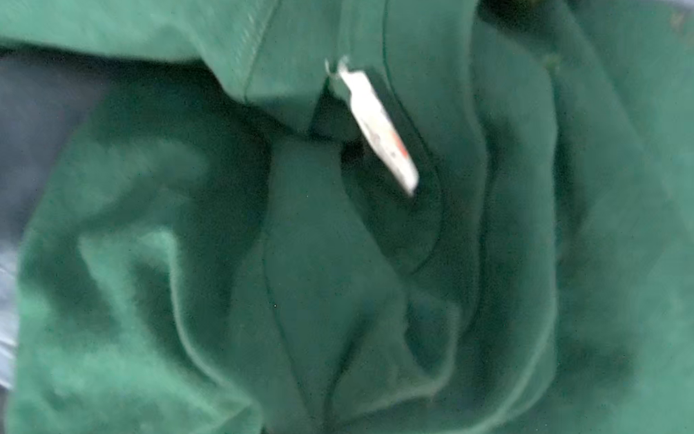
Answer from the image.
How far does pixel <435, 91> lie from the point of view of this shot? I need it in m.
That's 0.104 meters.
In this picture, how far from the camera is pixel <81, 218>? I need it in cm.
Roughly 11.1 centimeters.
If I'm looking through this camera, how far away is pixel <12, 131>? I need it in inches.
Somewhere near 4.9 inches.
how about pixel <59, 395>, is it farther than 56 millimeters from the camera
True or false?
True.
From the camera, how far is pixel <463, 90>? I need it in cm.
Estimated at 10.1 centimeters.
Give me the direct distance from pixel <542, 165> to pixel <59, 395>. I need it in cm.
Roughly 11.9 centimeters in a straight line.
